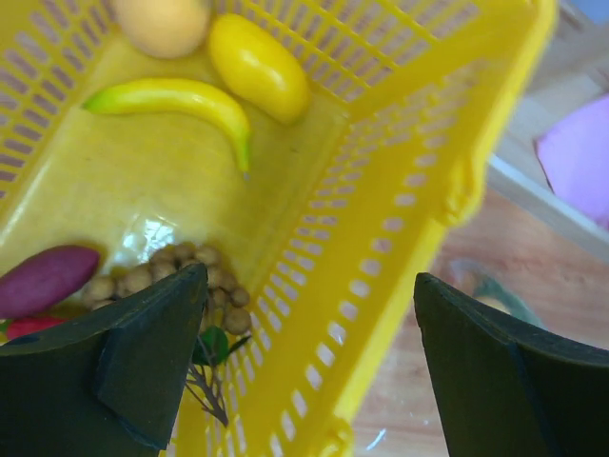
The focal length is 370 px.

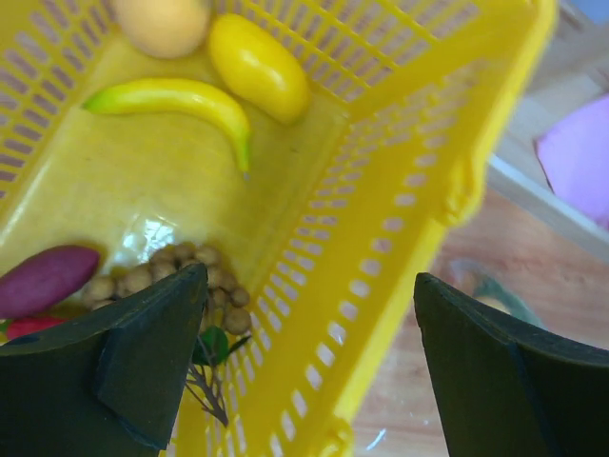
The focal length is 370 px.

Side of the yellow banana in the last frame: left.
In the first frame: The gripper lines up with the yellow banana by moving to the left.
